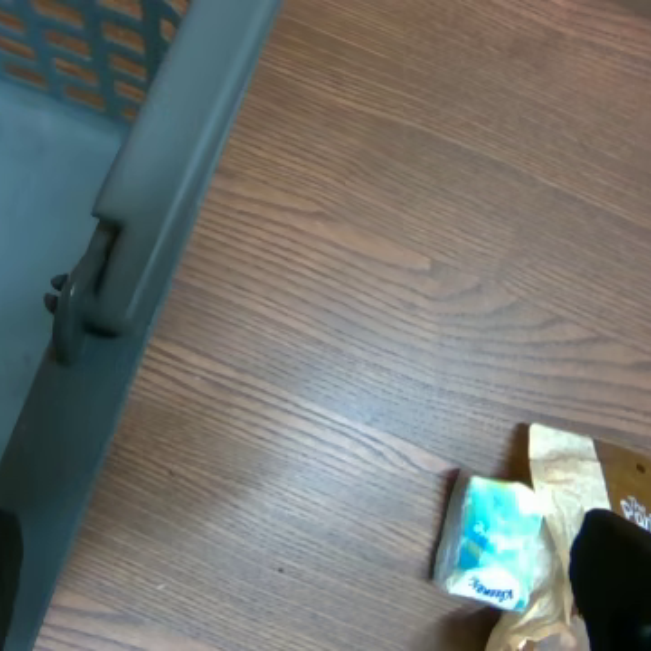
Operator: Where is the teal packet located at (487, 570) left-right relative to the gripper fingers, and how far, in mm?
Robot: Close to 118 mm to the right.
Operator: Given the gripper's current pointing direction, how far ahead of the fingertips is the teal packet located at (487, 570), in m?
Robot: I'd say 0.179 m.
